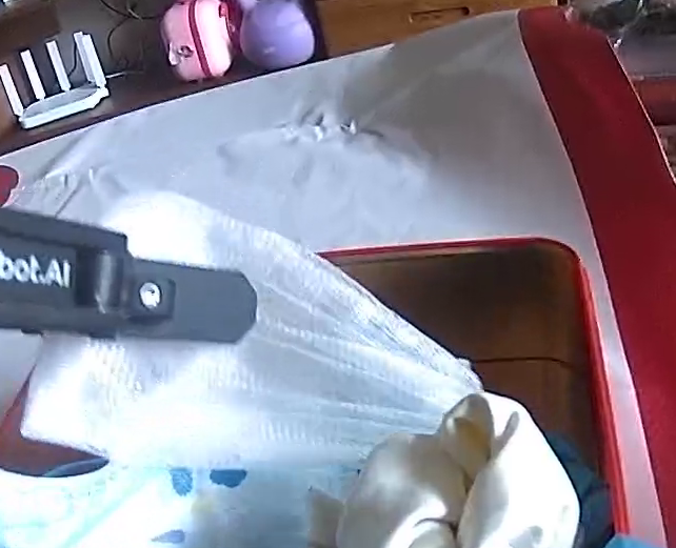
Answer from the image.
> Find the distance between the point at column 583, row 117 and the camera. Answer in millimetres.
About 383 millimetres.
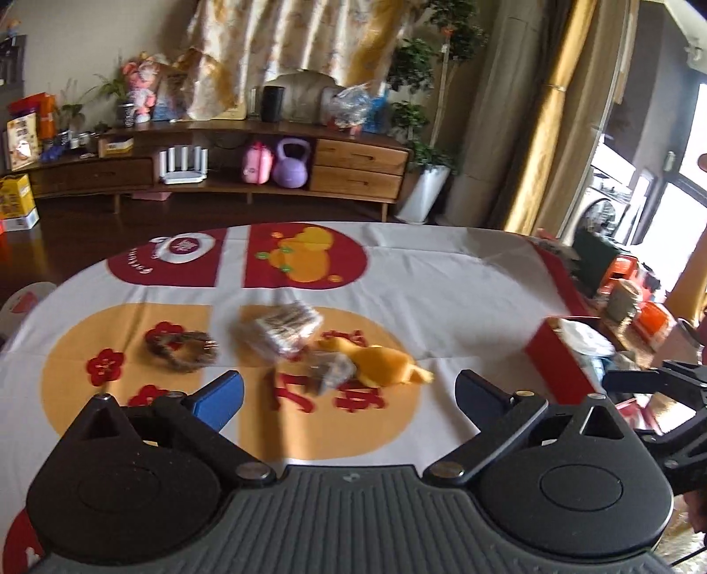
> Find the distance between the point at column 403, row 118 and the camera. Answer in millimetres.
About 1722 millimetres.
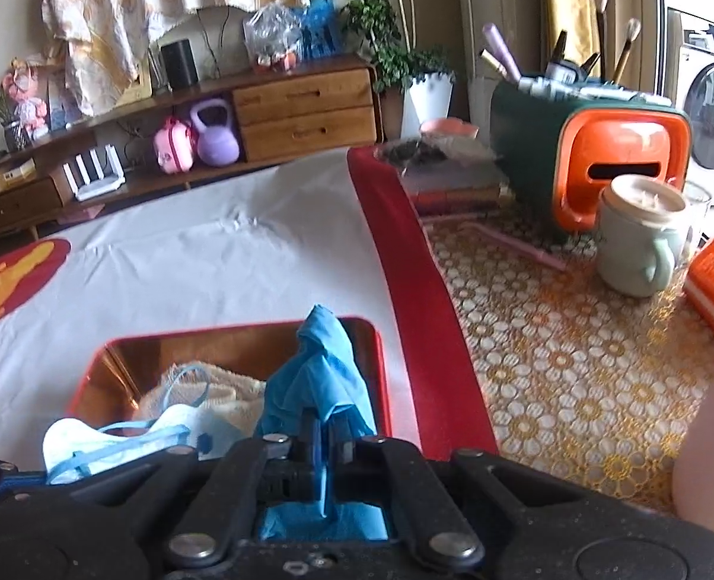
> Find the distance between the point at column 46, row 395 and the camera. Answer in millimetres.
About 309 millimetres.
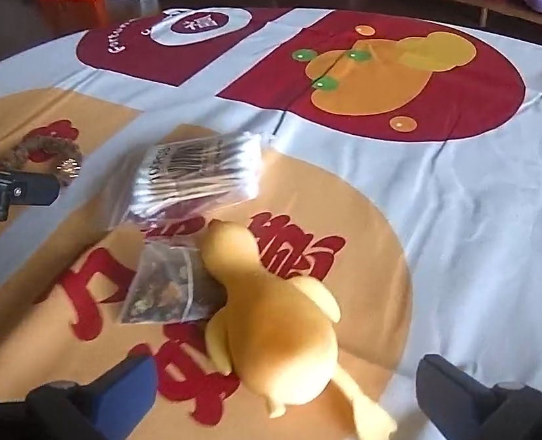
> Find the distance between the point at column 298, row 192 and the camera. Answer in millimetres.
About 292 millimetres.
